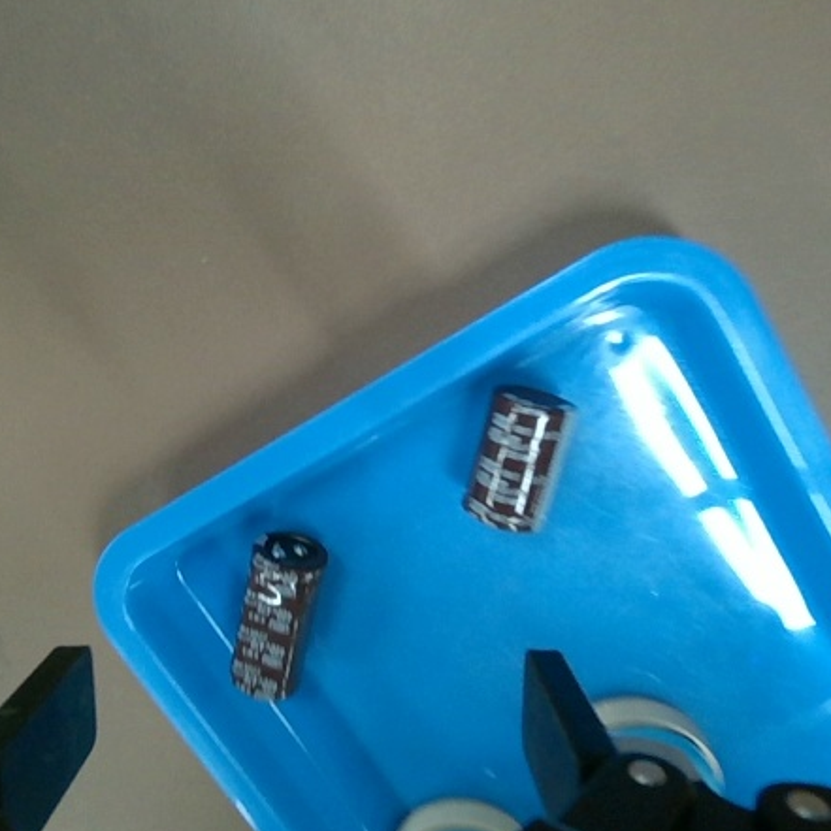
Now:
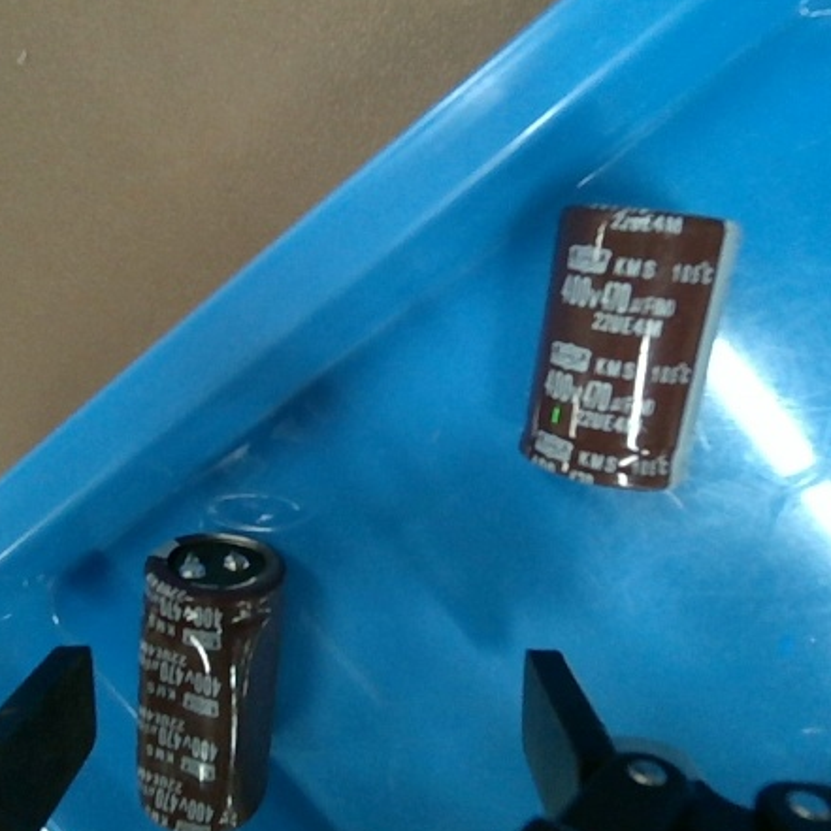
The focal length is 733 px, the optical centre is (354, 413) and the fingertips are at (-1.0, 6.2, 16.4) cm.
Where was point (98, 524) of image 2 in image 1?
[222, 524]
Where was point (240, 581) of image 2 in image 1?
[304, 561]
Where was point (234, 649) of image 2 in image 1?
[302, 597]
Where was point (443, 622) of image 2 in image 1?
[411, 591]
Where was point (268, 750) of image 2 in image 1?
[306, 657]
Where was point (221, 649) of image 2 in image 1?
[294, 596]
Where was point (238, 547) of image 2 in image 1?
[301, 542]
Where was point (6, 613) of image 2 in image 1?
[160, 569]
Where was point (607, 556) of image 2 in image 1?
[503, 562]
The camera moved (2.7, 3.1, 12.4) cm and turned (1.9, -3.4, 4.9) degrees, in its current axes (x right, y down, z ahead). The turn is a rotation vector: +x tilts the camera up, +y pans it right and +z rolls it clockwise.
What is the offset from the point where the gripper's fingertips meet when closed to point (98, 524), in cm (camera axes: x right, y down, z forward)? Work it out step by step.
Match in image 1: (222, 524)
Lens distortion: small
With the camera's turn undone = (222, 524) rotated by (-1.9, 3.4, -4.9) degrees = (277, 557)
Shift in x = 277 - 98 = 179 px
Pixels from centre = 277 - 354 = -77 px
Depth = (focal length × move right - pixels from centre × move ahead) / shift = (733 × 2.7 - (-77) × 12.4) / 179 = (1979.1 - (-954.8)) / 179 = 2933.9 / 179 = 16.4 cm
Right of the camera = (x - centre x) × depth / focal length = (98 - 354) × 16.4 / 733 = -5.7 cm
Down from the camera = (y - centre y) × depth / focal length = (524 - 413) × 16.4 / 733 = 2.5 cm
From the fingertips = (right, down, depth) - fingertips = (-5.7, 2.5, 16.4) - (-1.0, 6.2, 16.4) = (-4.7, -3.7, 0.0) cm
Between the fingers? no
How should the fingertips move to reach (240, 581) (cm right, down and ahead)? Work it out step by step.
Match in image 1: (304, 561)
Lens distortion: small
With the camera's turn undone = (304, 561) rotated by (-1.9, 3.4, -4.9) degrees = (361, 588)
Shift in x = 361 - 240 = 121 px
Pixels from centre = 361 - 354 = 7 px
Depth = (focal length × move right - pixels from centre × move ahead) / shift = (733 × 2.7 - 7 × 12.4) / 121 = (1979.1 - 86.8) / 121 = 1892.3 / 121 = 15.6 cm
Right of the camera = (x - centre x) × depth / focal length = (240 - 354) × 15.6 / 733 = -2.4 cm
Down from the camera = (y - centre y) × depth / focal length = (581 - 413) × 15.6 / 733 = 3.6 cm
From the fingertips = (right, down, depth) - fingertips = (-2.4, 3.6, 15.6) - (-1.0, 6.2, 16.4) = (-1.4, -2.6, -0.8) cm
Between the fingers? no
